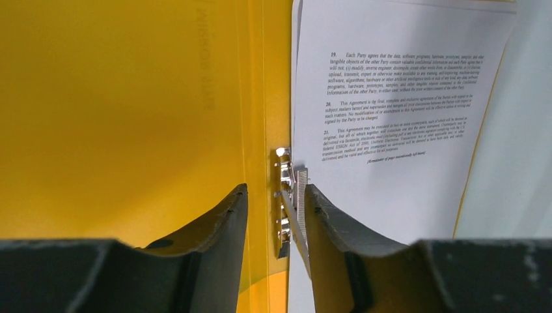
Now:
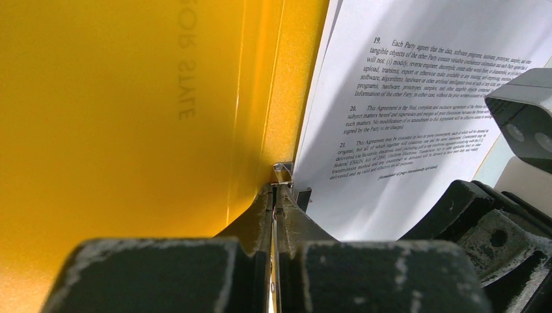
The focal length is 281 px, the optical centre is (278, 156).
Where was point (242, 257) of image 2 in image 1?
on the gripper
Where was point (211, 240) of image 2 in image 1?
on the gripper
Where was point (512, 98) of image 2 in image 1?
moved
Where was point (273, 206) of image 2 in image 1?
on the gripper
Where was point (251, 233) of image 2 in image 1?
on the gripper
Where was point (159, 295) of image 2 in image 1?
on the gripper
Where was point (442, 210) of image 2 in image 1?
moved
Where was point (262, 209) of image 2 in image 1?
on the gripper
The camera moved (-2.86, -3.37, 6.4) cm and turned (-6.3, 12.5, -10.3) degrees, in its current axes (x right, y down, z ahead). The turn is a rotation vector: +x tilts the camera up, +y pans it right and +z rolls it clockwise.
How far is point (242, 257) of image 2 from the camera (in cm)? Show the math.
Match in image 1: it moves with the camera, so can't triangulate
Depth ~ 4.0 cm
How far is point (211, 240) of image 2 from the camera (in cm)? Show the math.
Match in image 1: it moves with the camera, so can't triangulate
Depth ~ 3.5 cm
